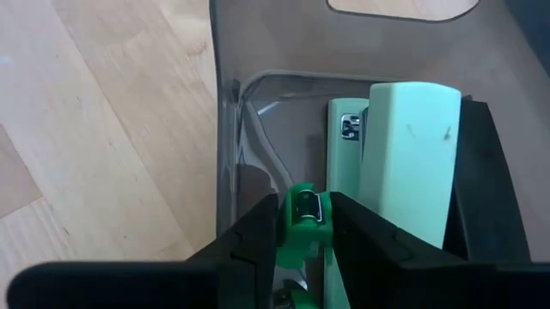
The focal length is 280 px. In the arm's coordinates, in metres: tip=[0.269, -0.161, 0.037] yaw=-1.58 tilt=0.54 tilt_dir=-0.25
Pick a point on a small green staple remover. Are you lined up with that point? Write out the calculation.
Small green staple remover: at (302, 221)
Where the gripper would land: (303, 203)
Error right in the picture ≈ -0.005 m
Error up in the picture ≈ -0.005 m
Picture right, in the arm's axes = (cos(yaw), sin(yaw)) = (cos(-1.58), sin(-1.58)) = (-0.009, -1.000)
Picture up, in the arm's axes = (-sin(yaw), cos(yaw)) = (1.000, -0.009)
Move = error right × picture right + error up × picture up = -0.005 × (-0.009, -1.000) + (-0.005) × (1.000, -0.009) = (-0.005, 0.005) m
Target = tip + move = (0.269, -0.161) + (-0.005, 0.005) = (0.264, -0.156) m
Distance to move = √((-0.005)² + 0.005²) = 0.007 m
Lined up (within 0.02 m)? 0.007 < 0.02, so yes
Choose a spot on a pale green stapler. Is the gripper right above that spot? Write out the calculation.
Pale green stapler: at (404, 163)
Where the gripper would land: (303, 203)
Error right in the picture ≈ 0.032 m
Error up in the picture ≈ 0.014 m
Picture right, in the arm's axes = (cos(yaw), sin(yaw)) = (cos(-1.58), sin(-1.58)) = (-0.009, -1.000)
Picture up, in the arm's axes = (-sin(yaw), cos(yaw)) = (1.000, -0.009)
Move = error right × picture right + error up × picture up = 0.032 × (-0.009, -1.000) + 0.014 × (1.000, -0.009) = (0.014, -0.032) m
Target = tip + move = (0.269, -0.161) + (0.014, -0.032) = (0.283, -0.193) m
Distance to move = √(0.014² + (-0.032)²) = 0.035 m
Lined up (within 0.02 m)? 0.035 ≥ 0.02, so no
